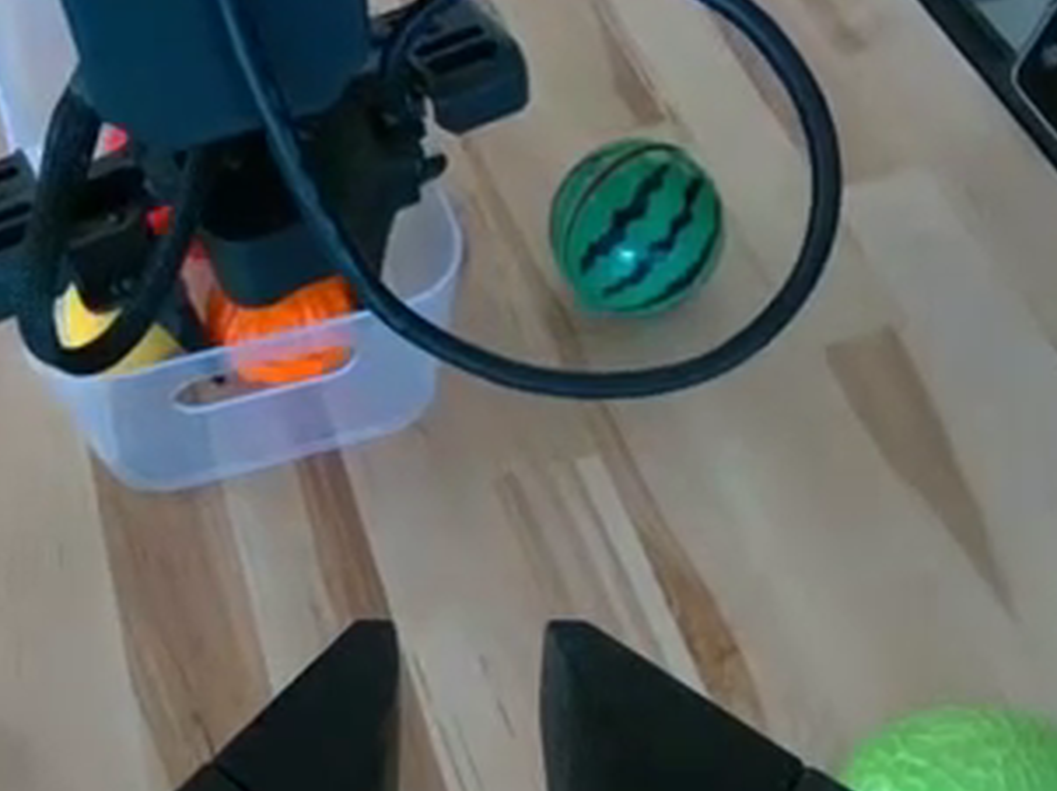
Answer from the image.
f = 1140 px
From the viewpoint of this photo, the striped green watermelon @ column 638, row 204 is 0.394 m away.
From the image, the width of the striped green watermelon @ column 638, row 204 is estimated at 0.060 m.
